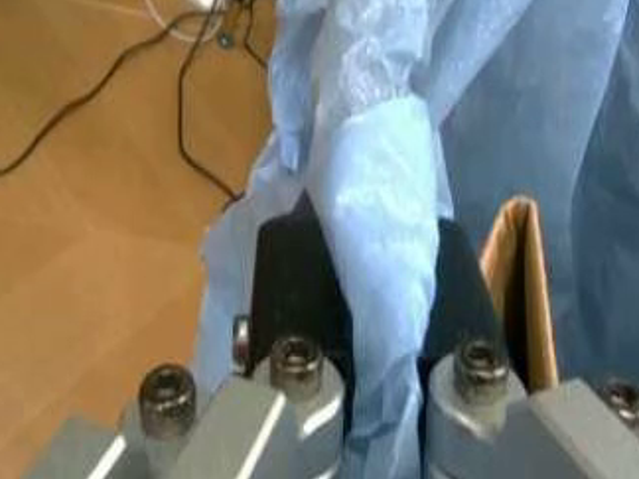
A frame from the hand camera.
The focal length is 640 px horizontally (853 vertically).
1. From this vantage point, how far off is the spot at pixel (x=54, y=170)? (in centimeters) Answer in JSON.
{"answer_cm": 101.3}
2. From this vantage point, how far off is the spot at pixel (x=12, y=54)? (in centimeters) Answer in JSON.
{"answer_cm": 109.0}
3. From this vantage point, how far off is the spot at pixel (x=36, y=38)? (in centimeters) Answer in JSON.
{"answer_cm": 111.8}
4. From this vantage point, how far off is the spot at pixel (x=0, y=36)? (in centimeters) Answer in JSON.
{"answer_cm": 110.0}
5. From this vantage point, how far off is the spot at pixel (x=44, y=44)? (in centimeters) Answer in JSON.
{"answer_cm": 111.8}
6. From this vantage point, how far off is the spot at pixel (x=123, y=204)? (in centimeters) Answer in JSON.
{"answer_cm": 102.3}
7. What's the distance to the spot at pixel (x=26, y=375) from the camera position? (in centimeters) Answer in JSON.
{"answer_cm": 86.2}
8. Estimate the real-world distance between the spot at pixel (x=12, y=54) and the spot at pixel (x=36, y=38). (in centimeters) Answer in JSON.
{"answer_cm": 4.9}
